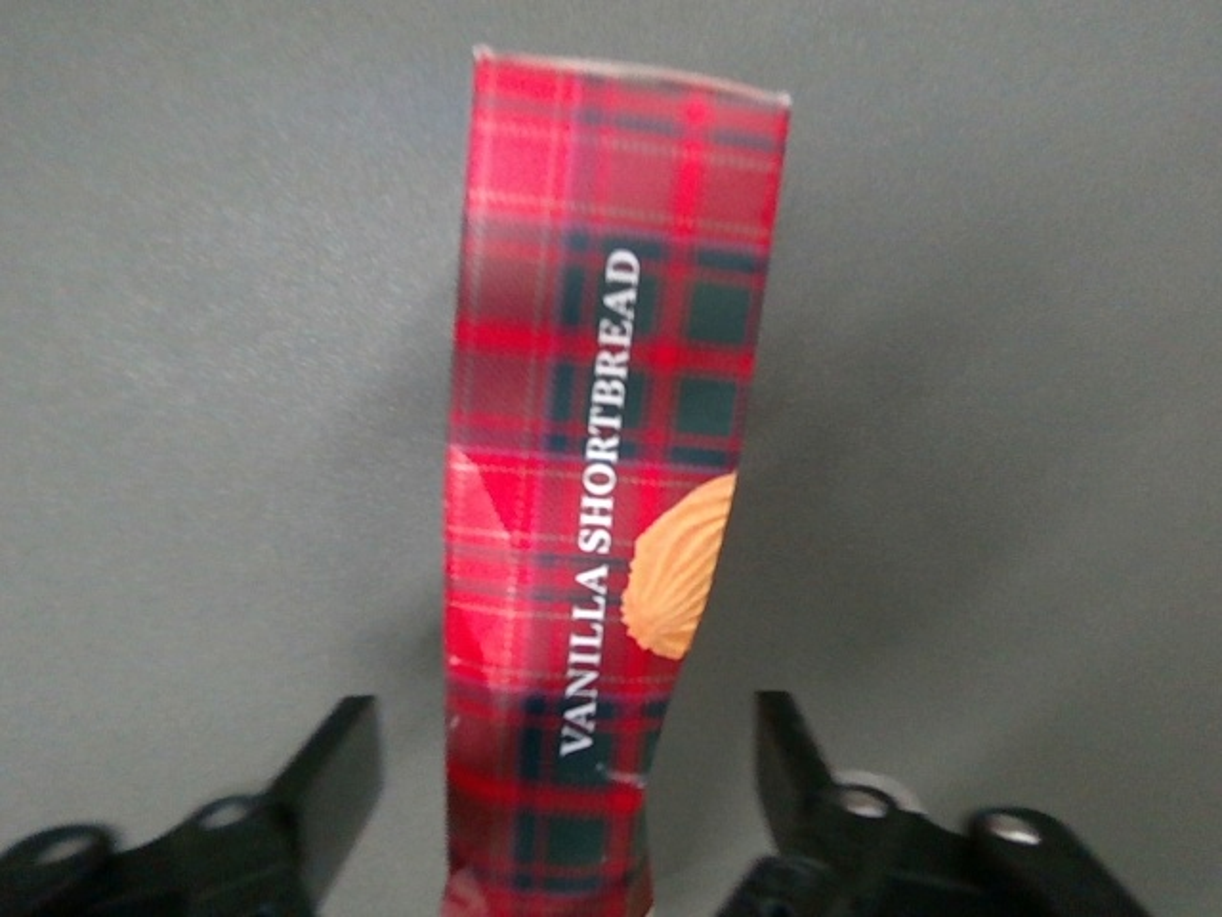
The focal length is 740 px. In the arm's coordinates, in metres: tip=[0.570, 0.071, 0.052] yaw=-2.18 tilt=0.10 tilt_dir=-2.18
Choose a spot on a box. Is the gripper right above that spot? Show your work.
Box: at (602, 499)
Where the gripper would land: (561, 705)
Offset right in the image ≈ 0.006 m
Offset up in the image ≈ 0.056 m
Image right, in the arm's axes = (cos(yaw), sin(yaw)) = (cos(-2.18), sin(-2.18)) = (-0.572, -0.820)
Image up, in the arm's axes = (-sin(yaw), cos(yaw)) = (0.820, -0.572)
Move = offset right × image right + offset up × image up = 0.006 × (-0.572, -0.820) + 0.056 × (0.820, -0.572) = (0.042, -0.037) m
Goal = tip + move = (0.570, 0.071) + (0.042, -0.037) = (0.612, 0.034) m
Distance to move = √(0.042² + (-0.037)²) = 0.056 m
Lined up (within 0.02 m)? 0.056 ≥ 0.02, so no
